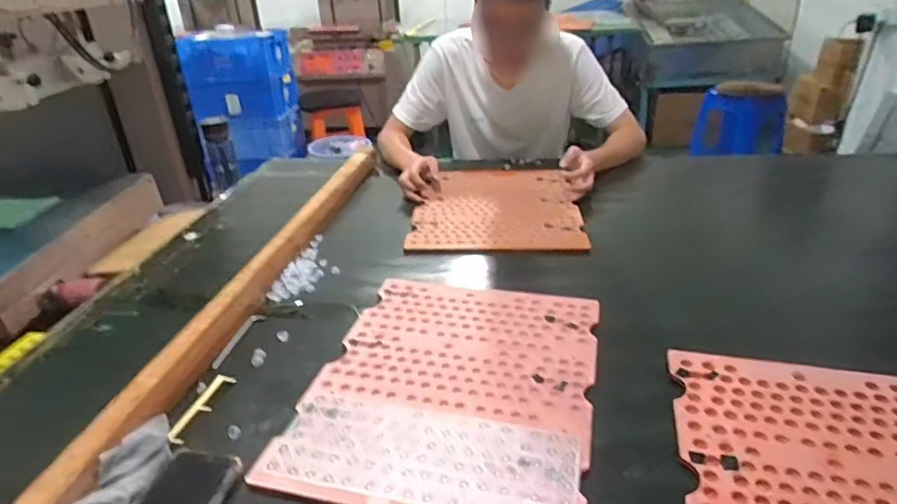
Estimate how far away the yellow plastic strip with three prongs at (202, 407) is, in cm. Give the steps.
Edge pixels: (228, 376), (171, 442)
True size ≈ 10.2 cm
Apparent size = √((228 - 171)² + (442 - 376)²) = 87 px
Focal length ≈ 560 px
Depth = focal length × true size / apparent size = 560 × 10.2 / 87 = 65.7 cm
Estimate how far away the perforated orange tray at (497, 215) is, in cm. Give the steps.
Edge pixels: (404, 238), (589, 238)
True size ≈ 36.7 cm
Apparent size = 589 - 404 = 185 px
Depth = focal length × true size / apparent size = 560 × 36.7 / 185 = 111.1 cm
